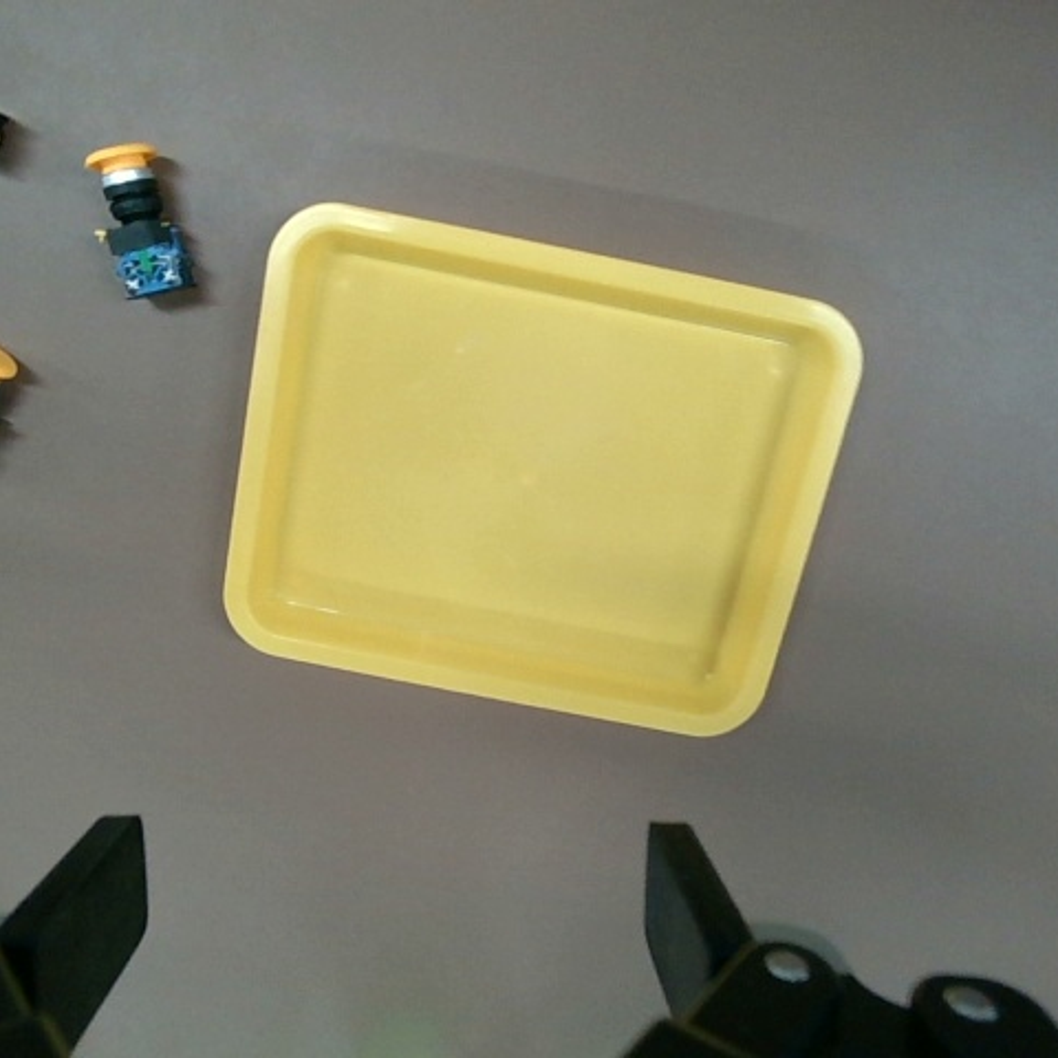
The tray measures 332 millimetres across.
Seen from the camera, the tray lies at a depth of 517 millimetres.
